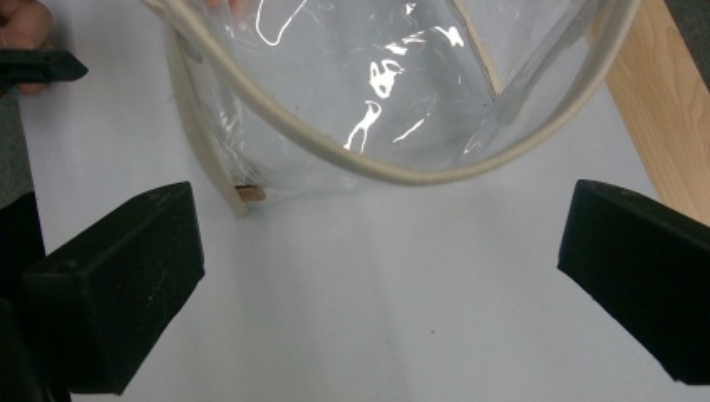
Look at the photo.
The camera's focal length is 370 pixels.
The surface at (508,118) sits 12.1 in from the camera.
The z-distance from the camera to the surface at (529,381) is 11.0 in.
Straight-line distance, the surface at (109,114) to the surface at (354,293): 10.3 in.
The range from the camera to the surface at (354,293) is 11.4 in.
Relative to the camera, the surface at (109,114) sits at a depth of 12.4 in.
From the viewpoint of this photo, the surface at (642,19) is 13.2 in away.
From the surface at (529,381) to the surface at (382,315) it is 4.9 in.
